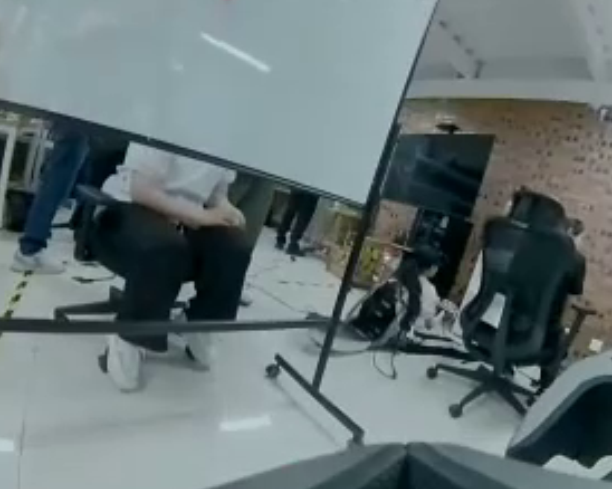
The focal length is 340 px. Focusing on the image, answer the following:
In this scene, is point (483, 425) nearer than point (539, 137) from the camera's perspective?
Yes

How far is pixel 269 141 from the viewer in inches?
38.83

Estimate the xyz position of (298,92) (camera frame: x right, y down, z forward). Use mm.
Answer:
(-39, -451, 994)

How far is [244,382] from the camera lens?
5.410ft

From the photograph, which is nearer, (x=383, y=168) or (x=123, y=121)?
(x=123, y=121)

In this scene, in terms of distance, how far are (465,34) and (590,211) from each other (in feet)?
8.894

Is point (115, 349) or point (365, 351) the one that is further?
point (365, 351)

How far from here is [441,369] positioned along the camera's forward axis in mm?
2251

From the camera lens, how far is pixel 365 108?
1140mm

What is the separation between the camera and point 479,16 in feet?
10.197

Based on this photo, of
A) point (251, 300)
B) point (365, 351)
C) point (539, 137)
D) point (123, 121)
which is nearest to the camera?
point (123, 121)

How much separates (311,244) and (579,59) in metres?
4.490

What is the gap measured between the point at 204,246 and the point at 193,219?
120mm

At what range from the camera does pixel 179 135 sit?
85.2 cm

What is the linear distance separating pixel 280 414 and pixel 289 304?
1.455 meters

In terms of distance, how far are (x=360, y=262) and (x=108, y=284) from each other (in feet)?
9.663

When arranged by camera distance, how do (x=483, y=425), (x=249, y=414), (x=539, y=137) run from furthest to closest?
(x=539, y=137)
(x=483, y=425)
(x=249, y=414)

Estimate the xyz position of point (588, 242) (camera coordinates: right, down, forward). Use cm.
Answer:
(274.3, -6.4, 255.4)

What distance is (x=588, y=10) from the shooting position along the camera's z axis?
6.721 ft

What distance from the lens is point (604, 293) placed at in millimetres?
2361

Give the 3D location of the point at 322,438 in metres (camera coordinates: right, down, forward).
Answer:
(0.034, 0.835, 1.347)

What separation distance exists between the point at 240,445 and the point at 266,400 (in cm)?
33.5

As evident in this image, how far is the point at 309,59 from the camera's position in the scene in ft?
3.209
